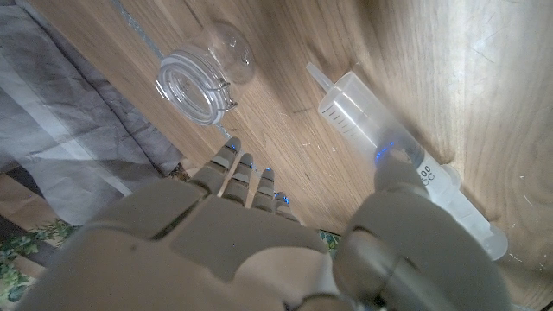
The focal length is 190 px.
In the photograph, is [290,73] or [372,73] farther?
[290,73]

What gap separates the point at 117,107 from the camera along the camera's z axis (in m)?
0.474

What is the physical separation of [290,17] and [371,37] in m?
0.079

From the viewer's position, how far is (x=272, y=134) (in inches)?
12.99

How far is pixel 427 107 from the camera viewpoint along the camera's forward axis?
195 mm

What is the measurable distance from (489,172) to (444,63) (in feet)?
0.449

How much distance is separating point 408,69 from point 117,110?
59.7 centimetres

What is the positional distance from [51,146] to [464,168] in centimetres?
71.0

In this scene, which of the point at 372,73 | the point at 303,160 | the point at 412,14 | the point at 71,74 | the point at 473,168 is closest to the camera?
the point at 412,14

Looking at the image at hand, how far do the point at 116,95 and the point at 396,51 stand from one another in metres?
0.589

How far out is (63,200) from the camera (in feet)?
1.295

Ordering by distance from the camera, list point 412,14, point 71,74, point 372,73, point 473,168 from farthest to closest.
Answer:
point 71,74, point 473,168, point 372,73, point 412,14

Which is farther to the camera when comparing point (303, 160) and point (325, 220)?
point (325, 220)

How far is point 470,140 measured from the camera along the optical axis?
7.84 inches

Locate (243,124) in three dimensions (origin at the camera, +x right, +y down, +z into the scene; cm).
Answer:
(-6.6, -6.2, 34.7)

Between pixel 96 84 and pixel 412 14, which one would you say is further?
pixel 96 84

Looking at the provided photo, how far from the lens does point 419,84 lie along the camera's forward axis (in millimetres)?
184

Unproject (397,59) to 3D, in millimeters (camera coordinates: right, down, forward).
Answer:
(108, -88, 178)

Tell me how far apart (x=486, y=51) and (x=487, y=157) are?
0.110 meters

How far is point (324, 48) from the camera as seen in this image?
19.8 centimetres

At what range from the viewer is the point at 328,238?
0.506m

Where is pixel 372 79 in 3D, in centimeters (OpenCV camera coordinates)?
(9.5, -7.9, 19.8)

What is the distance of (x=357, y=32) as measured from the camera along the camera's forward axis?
0.176m
